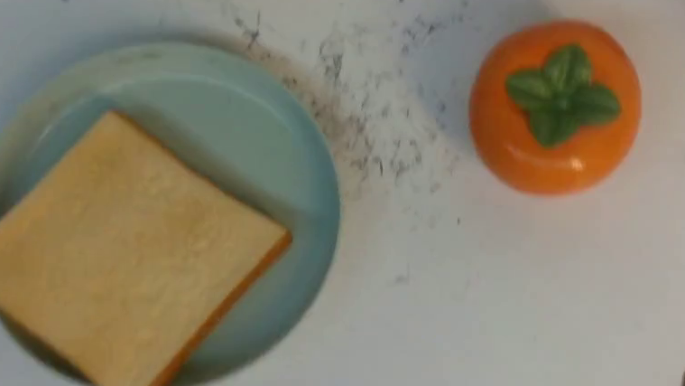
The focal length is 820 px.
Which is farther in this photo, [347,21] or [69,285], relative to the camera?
[347,21]

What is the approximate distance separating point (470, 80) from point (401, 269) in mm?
113

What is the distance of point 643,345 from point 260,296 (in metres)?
0.202

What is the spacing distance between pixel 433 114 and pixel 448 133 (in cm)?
1.4

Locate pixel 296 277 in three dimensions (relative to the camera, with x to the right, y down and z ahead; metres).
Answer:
(-0.024, 0.045, 0.435)

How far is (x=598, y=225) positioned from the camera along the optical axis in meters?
0.429

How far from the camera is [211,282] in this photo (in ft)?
1.363

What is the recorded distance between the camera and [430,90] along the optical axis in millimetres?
458

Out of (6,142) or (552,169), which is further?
(6,142)

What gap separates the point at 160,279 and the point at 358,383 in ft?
0.377

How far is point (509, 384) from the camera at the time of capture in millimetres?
416

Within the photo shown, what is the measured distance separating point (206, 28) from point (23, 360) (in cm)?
20.9

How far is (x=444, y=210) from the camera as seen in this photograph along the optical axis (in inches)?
17.39

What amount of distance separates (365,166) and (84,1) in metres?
0.194

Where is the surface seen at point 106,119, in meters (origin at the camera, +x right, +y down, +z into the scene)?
(-0.127, -0.039, 0.452)

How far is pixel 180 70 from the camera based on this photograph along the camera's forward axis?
18.51 inches

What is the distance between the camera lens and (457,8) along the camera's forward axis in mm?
467

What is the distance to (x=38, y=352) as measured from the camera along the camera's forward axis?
0.425 metres

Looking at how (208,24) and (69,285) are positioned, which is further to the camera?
(208,24)

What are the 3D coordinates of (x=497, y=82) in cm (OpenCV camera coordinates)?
(7.5, -5.4, 39.5)

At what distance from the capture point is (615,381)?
410 millimetres
